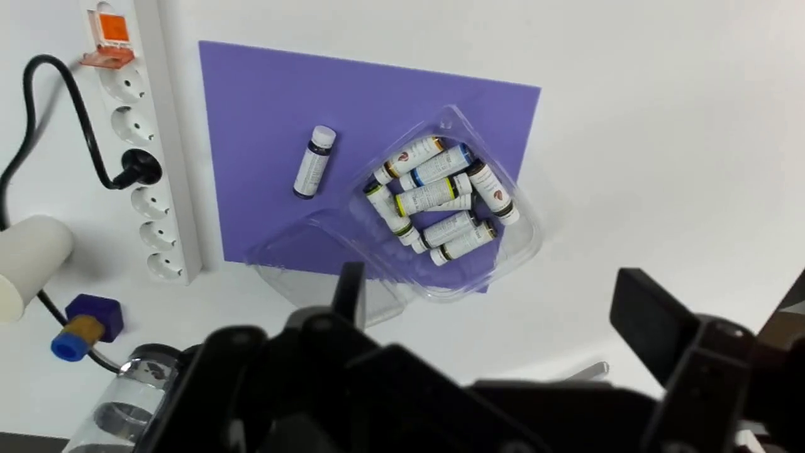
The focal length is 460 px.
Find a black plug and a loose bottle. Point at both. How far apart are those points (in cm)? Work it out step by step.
Black plug: pixel (139, 169), depth: about 45.8 cm
Loose bottle: pixel (312, 165), depth: about 47.7 cm
Gap across the image: about 16.8 cm
Depth gap = 47.7 - 45.8 = 1.9 cm
Distance = sqrt(gap across the image^2 + depth gap^2) = sqrt(16.8^2 + 1.9^2) = 16.9 cm
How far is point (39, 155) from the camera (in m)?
0.511
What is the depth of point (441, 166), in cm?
46.9
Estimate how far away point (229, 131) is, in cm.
48.6
